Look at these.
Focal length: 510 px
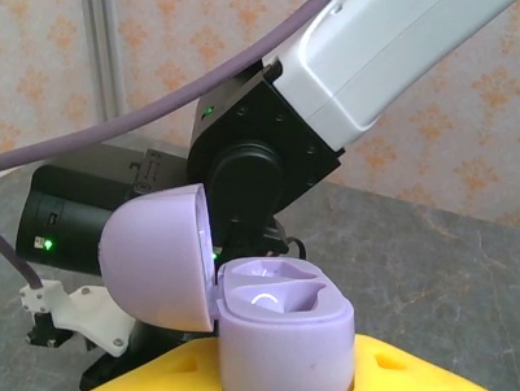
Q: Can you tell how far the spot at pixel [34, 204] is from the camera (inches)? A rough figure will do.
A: roughly 10 inches
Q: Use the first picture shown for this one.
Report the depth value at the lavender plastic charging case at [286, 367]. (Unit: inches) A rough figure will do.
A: roughly 3 inches
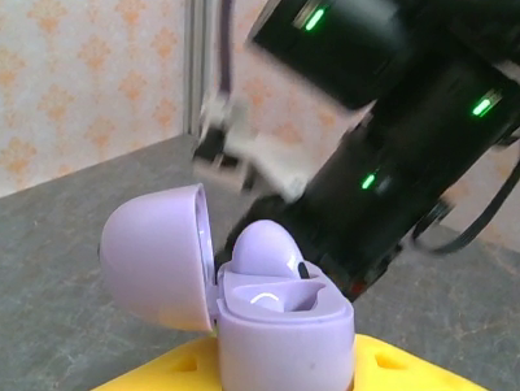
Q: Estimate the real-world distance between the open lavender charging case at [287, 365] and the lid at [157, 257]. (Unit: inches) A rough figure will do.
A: roughly 1 inch
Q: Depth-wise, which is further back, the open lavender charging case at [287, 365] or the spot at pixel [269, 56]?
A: the spot at pixel [269, 56]
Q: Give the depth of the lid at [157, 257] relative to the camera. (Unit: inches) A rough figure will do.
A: roughly 3 inches
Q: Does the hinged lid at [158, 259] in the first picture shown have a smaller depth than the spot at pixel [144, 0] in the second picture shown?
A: yes
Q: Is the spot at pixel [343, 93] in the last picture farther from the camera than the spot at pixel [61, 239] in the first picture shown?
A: no
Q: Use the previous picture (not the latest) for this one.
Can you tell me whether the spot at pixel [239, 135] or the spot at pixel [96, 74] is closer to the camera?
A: the spot at pixel [239, 135]
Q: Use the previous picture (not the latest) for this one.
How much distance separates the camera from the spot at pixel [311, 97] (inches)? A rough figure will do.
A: roughly 9 inches
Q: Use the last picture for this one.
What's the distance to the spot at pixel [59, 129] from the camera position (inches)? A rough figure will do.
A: roughly 30 inches
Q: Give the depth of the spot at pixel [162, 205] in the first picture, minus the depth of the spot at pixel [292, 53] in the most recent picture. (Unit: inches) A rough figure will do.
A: -5 inches
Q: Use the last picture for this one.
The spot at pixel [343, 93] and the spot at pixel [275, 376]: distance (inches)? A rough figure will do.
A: roughly 7 inches
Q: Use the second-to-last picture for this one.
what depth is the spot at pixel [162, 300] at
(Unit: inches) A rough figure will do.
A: roughly 3 inches
